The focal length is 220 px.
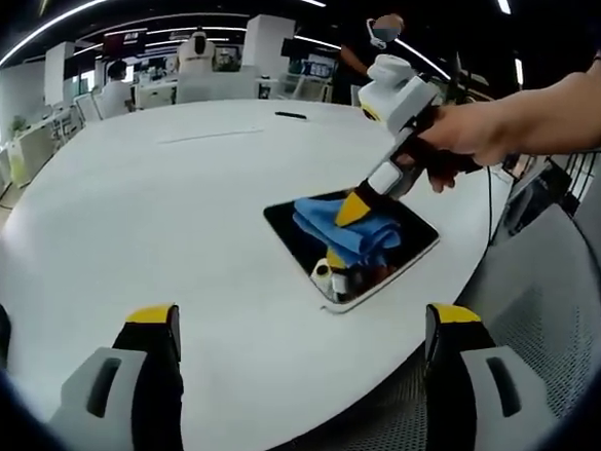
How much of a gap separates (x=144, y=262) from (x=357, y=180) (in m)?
0.405

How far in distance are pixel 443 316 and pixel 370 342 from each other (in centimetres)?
10.6

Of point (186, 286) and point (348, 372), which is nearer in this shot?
point (348, 372)

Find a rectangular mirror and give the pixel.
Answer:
[302, 237]

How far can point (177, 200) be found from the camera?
30.1 centimetres

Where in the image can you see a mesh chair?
(570, 315)

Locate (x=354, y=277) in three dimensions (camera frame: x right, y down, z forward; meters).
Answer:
(0.060, 0.058, 0.229)

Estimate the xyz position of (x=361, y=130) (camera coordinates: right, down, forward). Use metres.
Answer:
(0.260, -0.402, 0.841)

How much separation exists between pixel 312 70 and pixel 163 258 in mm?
4312

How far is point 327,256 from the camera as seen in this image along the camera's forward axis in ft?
0.815

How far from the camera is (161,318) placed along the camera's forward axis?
84 mm

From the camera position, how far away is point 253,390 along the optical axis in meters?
0.128

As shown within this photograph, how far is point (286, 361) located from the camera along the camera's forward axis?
153 millimetres

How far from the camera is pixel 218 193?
13.00 inches

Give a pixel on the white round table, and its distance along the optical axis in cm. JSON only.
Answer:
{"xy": [168, 201], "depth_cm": 29.6}

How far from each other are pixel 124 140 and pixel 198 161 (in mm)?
427

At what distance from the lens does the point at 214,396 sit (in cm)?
11.8

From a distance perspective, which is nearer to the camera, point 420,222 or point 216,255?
point 216,255

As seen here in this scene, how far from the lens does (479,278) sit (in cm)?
24.6

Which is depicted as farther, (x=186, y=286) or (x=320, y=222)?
(x=320, y=222)

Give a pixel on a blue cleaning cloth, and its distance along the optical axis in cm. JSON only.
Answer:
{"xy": [348, 233], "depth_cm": 24.0}
